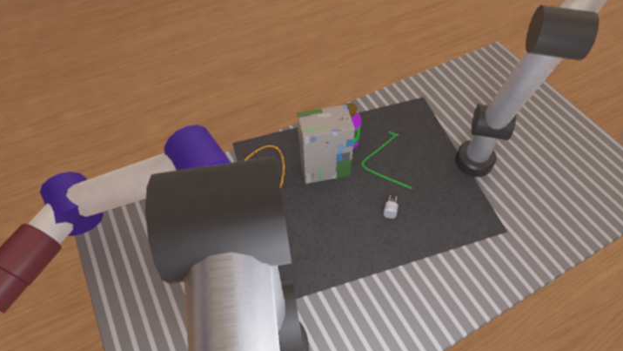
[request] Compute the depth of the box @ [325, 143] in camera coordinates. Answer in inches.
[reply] 34.0in
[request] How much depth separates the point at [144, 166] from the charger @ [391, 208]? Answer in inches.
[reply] 7.0in
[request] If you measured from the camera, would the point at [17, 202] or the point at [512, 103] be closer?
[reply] the point at [512, 103]
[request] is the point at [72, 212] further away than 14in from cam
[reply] yes
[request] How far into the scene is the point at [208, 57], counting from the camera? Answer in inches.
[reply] 92.6in
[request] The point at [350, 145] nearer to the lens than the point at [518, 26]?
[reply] yes
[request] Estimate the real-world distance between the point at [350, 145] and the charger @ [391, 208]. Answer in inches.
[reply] 6.0in
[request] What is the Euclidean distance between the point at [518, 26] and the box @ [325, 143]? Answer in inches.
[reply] 83.6in
